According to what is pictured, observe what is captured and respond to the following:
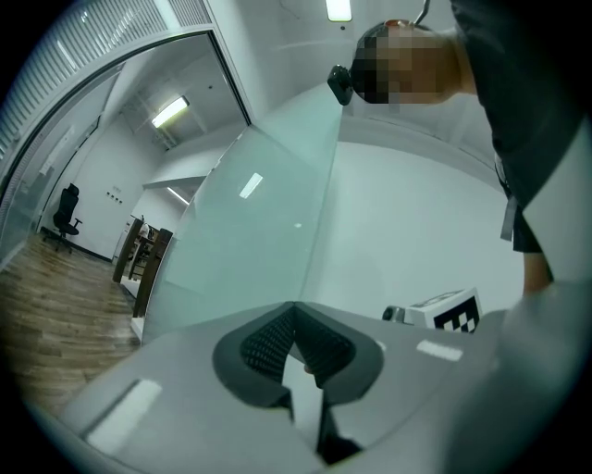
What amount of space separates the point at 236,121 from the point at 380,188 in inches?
93.67

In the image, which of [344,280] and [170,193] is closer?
[344,280]

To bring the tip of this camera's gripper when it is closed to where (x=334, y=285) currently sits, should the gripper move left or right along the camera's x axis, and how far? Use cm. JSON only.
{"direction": "right", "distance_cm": 17.1}

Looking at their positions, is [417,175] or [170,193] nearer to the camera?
[417,175]

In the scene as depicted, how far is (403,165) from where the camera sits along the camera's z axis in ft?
2.761

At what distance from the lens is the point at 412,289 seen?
532 millimetres

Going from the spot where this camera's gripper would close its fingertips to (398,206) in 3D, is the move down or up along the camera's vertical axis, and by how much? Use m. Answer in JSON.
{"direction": "up", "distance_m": 0.221}

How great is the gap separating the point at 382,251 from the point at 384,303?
0.252 metres

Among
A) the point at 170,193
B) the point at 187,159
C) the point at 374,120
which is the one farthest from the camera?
the point at 170,193

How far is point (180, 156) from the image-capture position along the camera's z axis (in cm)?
180.7

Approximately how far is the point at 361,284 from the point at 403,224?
423 mm

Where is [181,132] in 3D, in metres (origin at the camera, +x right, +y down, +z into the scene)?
(-2.247, -2.012, 1.913)

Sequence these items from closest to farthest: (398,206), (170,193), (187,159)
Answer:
(398,206) < (187,159) < (170,193)

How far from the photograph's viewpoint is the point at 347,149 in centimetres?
98.6

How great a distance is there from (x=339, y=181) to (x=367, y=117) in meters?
1.154

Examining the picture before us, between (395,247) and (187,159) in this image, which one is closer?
(395,247)

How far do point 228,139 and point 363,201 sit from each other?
1.961 m

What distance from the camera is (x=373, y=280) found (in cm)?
59.4

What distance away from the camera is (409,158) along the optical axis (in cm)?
86.0

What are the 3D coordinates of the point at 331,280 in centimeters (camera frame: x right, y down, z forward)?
(16.7, 21.6, 62.6)

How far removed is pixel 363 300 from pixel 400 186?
29.71 inches

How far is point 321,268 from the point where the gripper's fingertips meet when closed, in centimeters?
56.6

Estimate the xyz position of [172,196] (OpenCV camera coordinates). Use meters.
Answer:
(-3.032, -0.940, 2.710)

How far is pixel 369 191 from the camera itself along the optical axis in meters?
0.791

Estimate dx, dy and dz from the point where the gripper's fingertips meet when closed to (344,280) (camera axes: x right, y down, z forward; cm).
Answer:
(22.0, 15.9, 51.0)

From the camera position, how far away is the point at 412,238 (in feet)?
2.064

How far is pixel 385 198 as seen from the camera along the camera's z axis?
75.3cm
